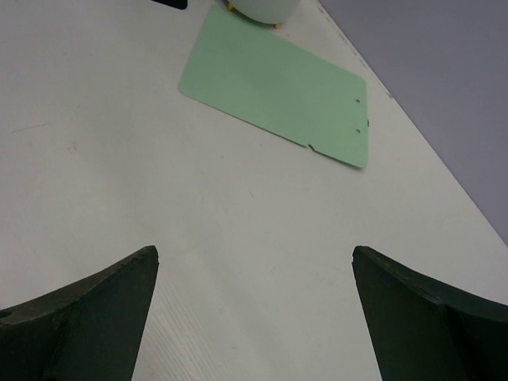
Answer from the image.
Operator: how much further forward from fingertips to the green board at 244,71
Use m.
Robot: 0.407 metres
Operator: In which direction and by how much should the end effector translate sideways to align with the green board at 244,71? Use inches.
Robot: 0.7 inches left
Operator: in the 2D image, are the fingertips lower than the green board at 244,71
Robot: yes
